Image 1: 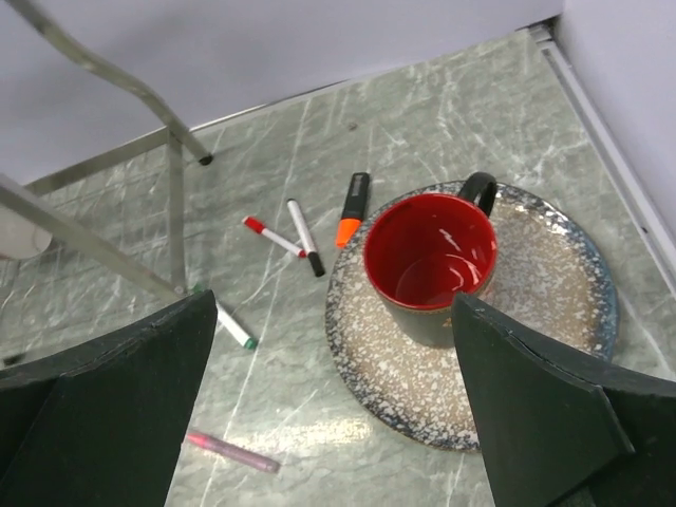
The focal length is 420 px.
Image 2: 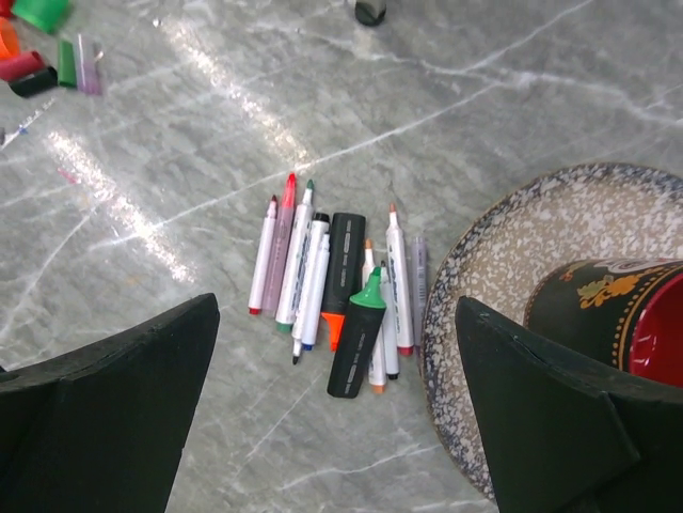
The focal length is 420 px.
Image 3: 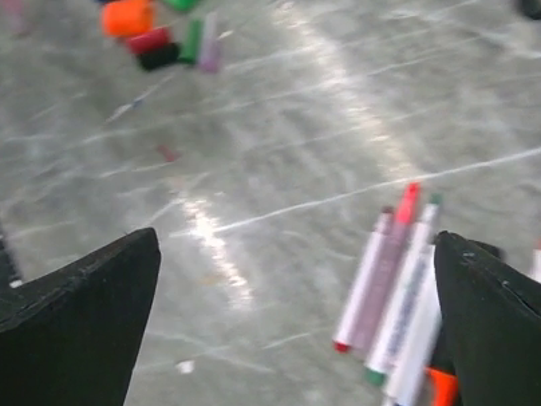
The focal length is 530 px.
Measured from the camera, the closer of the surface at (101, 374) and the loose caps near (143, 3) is the surface at (101, 374).
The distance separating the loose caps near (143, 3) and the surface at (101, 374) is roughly 32 cm.
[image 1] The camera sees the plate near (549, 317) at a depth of 38 cm.
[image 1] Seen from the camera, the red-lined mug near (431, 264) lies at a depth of 41 cm.
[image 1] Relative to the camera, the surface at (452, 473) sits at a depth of 35 cm.
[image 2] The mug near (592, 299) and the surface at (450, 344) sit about 10 cm from each other.
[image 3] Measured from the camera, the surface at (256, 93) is 35 cm away.
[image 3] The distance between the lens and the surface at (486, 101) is 31 cm.
